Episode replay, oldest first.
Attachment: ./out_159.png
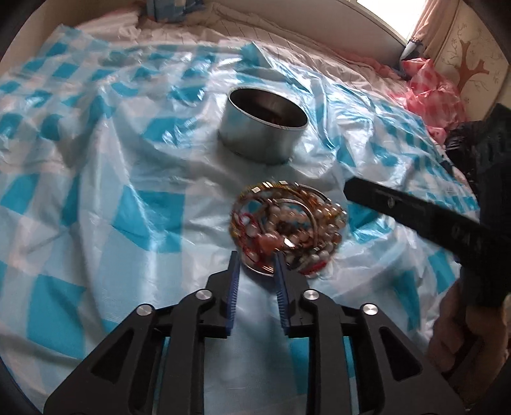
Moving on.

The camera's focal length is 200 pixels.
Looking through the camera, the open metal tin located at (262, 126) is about seventeen centimetres away.
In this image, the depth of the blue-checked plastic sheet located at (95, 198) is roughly eleven centimetres.
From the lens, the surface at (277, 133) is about eighteen centimetres away.
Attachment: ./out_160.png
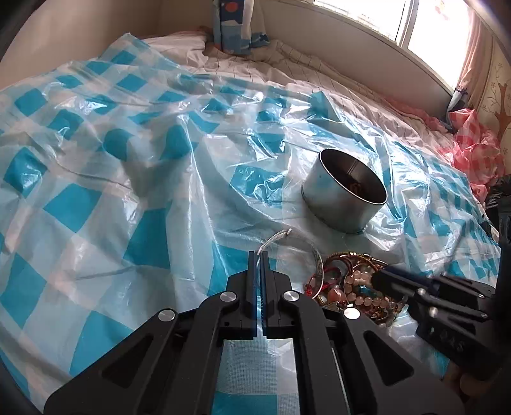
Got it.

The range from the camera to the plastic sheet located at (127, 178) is eighteen centimetres.
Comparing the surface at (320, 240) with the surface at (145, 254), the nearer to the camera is the surface at (145, 254).
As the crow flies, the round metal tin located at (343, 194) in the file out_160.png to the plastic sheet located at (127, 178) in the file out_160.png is twenty-two centimetres.
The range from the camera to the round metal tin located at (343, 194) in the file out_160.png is eighteen centimetres.
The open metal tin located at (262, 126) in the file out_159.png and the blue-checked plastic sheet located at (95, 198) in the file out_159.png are fifteen centimetres apart.
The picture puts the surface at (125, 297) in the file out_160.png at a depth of eleven centimetres.
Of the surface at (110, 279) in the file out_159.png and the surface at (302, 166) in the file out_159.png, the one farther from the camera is the surface at (302, 166) in the file out_159.png.
